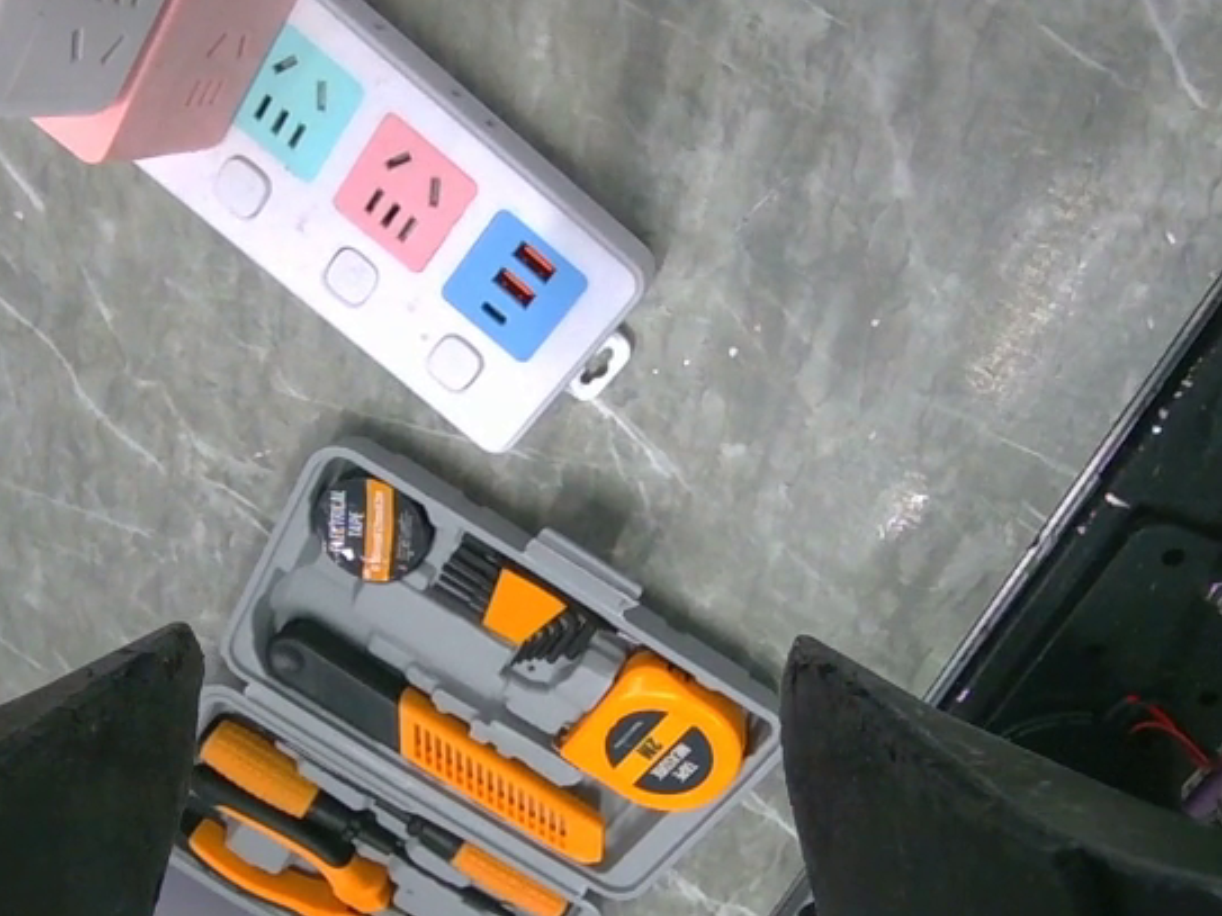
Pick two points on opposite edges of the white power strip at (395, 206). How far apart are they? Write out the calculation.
True size ≈ 12.7 cm
Edges: (253, 85), (584, 367)
Apparent size = sqrt((584 - 253)^2 + (367 - 85)^2) = 435 px
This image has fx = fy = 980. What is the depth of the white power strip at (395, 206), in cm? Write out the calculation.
Distance = focal length * true size / apparent size = 980 * 12.7 / 435 = 28.6 cm
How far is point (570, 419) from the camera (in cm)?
34.0
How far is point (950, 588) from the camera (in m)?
0.336
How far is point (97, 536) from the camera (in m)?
0.412
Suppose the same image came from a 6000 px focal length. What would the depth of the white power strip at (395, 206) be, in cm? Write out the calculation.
Distance = focal length * true size / apparent size = 6000 * 12.7 / 435 = 175.2 cm
